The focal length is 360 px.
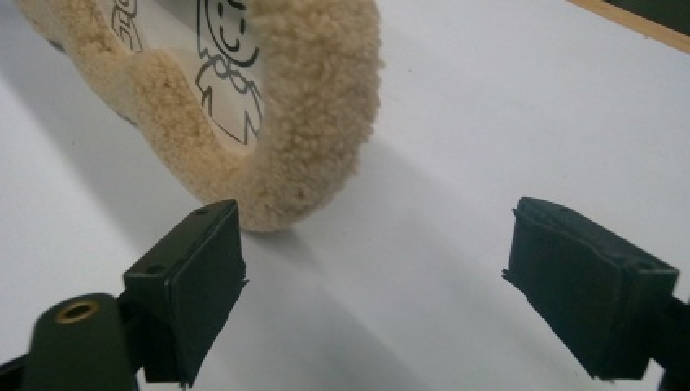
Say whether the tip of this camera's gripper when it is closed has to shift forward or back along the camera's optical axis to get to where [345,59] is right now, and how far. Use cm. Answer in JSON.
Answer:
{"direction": "back", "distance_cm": 2.4}

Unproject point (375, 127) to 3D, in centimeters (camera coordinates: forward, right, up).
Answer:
(21.0, 1.8, 4.0)

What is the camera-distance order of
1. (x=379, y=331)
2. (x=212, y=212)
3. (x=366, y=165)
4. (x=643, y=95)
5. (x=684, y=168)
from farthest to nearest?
(x=643, y=95) → (x=684, y=168) → (x=366, y=165) → (x=379, y=331) → (x=212, y=212)

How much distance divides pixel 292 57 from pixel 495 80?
21.5cm

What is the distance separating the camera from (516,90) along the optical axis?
25.1 centimetres

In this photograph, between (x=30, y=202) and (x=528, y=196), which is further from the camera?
(x=528, y=196)

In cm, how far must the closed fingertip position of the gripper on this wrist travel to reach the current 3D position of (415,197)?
7.6

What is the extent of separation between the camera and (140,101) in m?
0.155

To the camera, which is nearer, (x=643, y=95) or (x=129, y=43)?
(x=129, y=43)

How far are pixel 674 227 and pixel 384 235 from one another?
0.165 metres

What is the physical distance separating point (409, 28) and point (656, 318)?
26.7 cm

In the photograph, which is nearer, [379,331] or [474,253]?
[379,331]

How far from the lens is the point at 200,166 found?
0.150 metres

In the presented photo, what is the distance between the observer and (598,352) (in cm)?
6.9

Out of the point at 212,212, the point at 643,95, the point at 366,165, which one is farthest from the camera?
the point at 643,95

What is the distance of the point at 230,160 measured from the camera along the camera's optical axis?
0.149 meters

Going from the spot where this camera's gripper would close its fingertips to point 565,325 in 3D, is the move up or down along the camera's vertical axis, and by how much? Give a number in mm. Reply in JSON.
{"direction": "down", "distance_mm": 22}

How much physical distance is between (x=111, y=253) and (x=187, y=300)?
0.339 ft

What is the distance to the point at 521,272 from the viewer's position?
0.089 metres

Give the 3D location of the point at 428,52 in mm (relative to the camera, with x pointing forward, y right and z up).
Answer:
(265, 63, 107)

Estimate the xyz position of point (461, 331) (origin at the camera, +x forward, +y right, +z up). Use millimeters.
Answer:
(146, 48, -56)

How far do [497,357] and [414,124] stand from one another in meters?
0.132

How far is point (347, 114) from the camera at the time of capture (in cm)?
9.5

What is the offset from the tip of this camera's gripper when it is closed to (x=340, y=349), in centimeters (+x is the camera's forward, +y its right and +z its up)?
(2.4, -1.0, -5.3)

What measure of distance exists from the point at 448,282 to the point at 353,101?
0.327 feet

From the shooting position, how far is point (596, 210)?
0.194m

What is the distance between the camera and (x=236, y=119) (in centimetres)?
14.8
